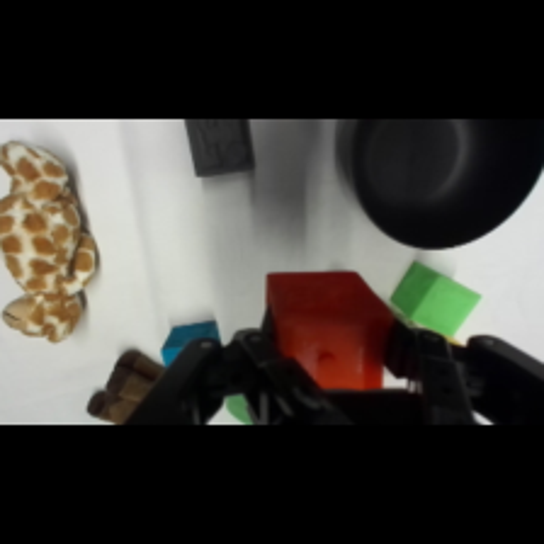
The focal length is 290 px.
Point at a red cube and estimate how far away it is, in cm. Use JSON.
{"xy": [329, 329], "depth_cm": 12.6}
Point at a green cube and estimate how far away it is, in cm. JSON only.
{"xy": [435, 297], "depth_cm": 31.0}
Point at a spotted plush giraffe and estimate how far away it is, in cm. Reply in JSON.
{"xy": [42, 236], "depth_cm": 26.3}
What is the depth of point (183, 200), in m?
0.32
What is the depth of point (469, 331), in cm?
38.3
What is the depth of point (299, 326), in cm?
12.5
